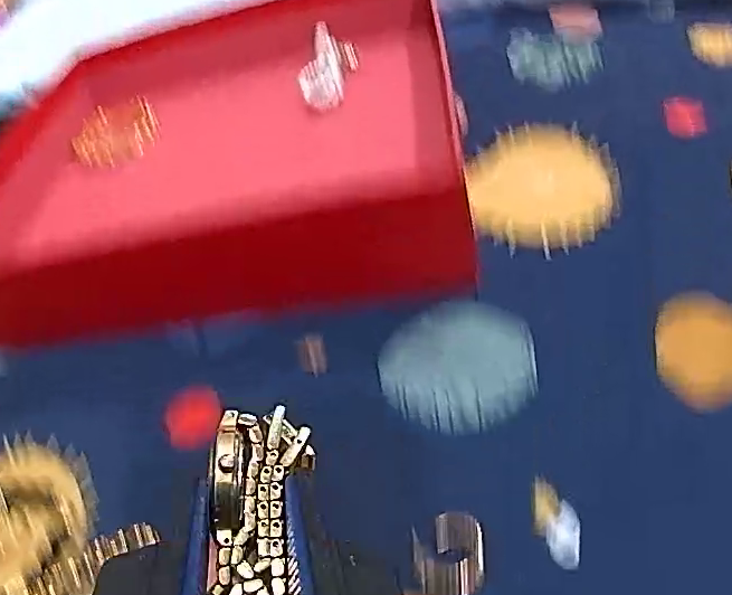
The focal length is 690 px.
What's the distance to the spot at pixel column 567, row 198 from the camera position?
267 millimeters or so.

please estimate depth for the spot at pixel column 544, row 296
Depth: 233 millimeters.

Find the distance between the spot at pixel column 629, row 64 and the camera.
That's 336 millimeters.

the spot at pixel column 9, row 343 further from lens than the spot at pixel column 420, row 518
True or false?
True.

